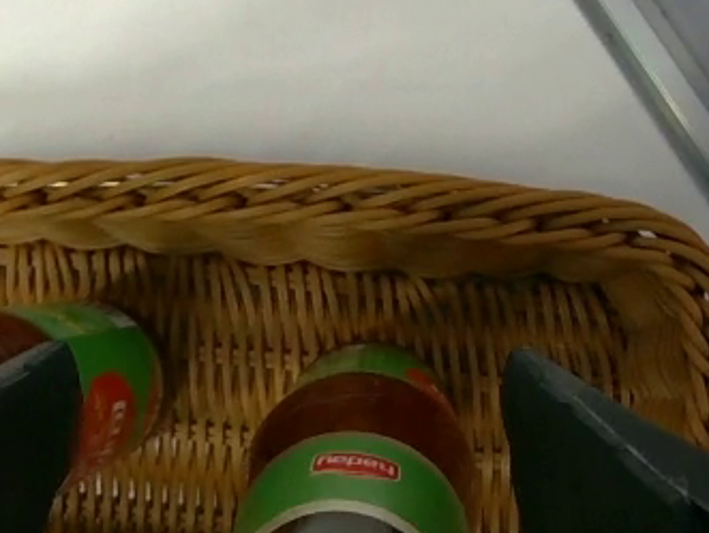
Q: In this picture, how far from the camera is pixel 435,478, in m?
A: ~0.164m.
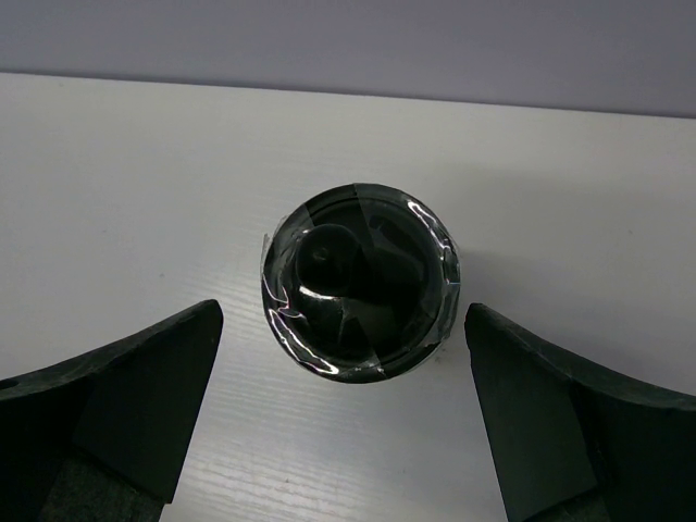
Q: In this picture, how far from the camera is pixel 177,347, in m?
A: ~0.116m.
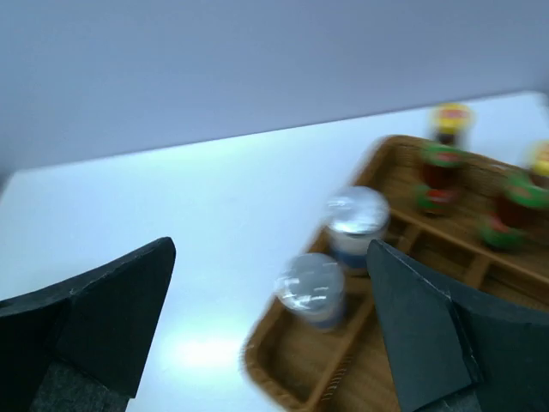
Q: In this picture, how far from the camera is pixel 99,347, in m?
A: ~0.091m.
